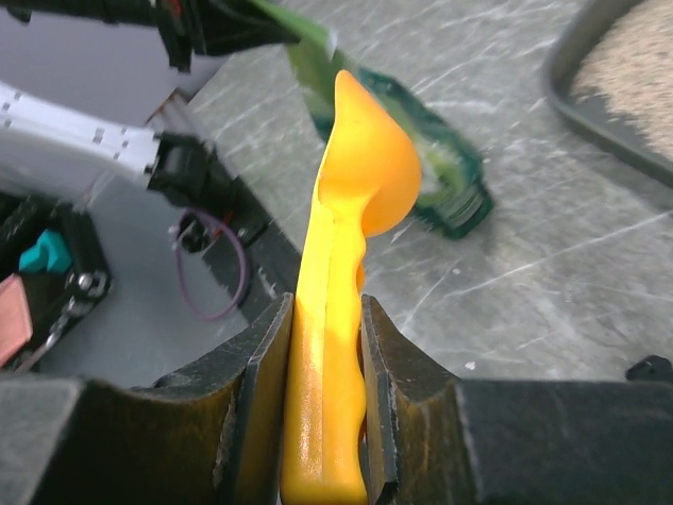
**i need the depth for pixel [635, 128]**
44.0 cm

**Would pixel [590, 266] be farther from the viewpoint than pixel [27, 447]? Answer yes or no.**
yes

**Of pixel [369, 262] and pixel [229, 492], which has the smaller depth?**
pixel [229, 492]

